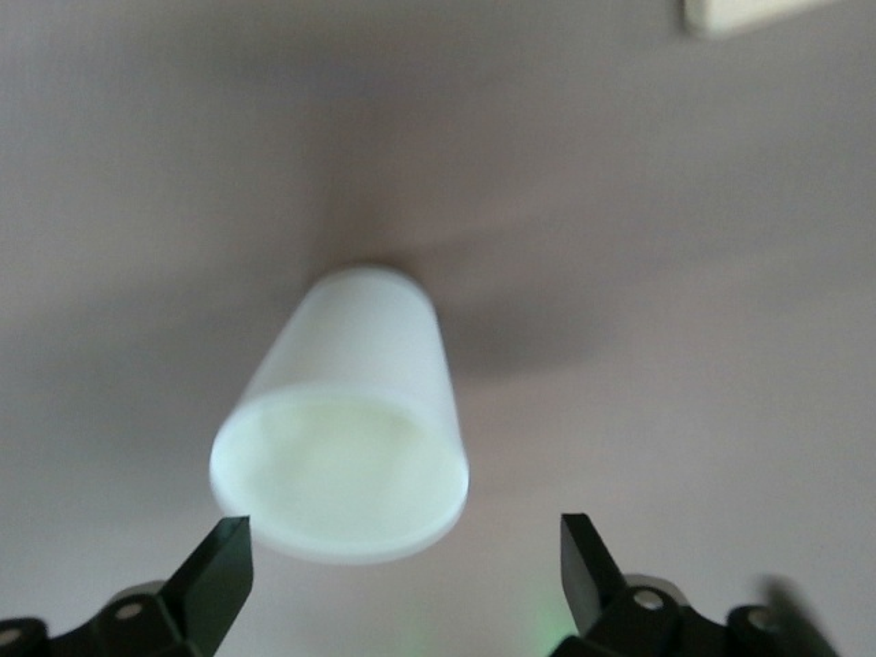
Q: What's the fingertip-to-target distance if the target is the cup at 345,440?
A: That's about 3.3 cm.
